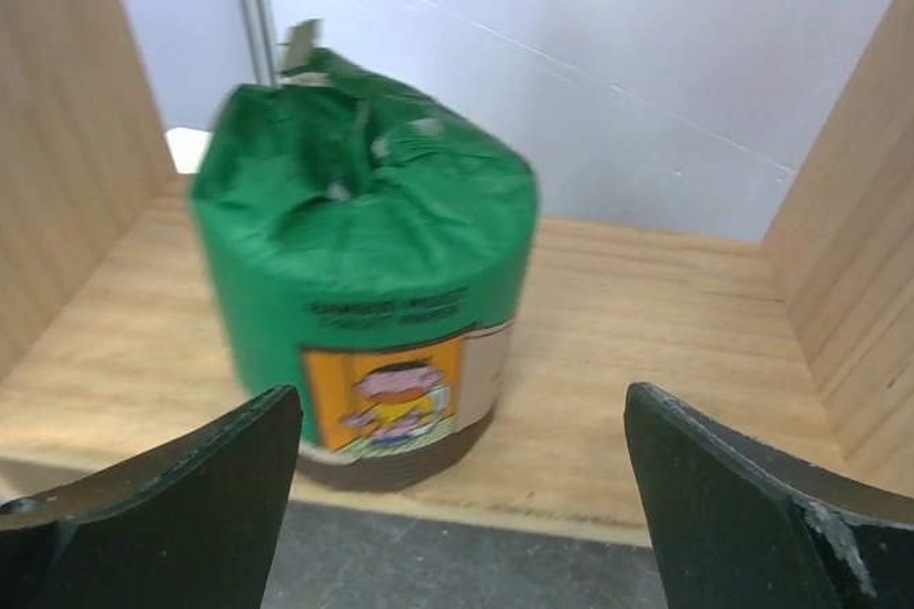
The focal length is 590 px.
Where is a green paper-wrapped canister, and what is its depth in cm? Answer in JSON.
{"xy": [363, 200], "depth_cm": 16.5}
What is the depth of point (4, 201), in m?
0.244
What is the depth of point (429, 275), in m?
0.157
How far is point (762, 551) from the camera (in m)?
0.081
